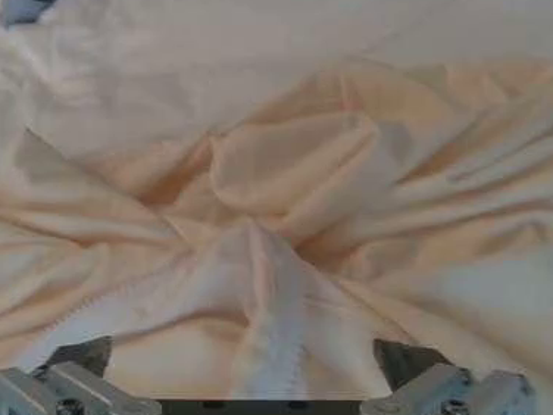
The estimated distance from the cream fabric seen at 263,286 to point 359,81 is 17 centimeters.
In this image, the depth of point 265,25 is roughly 54 centimeters.
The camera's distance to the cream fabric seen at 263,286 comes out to 23 centimeters.
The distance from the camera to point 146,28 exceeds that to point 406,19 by 19 centimeters.
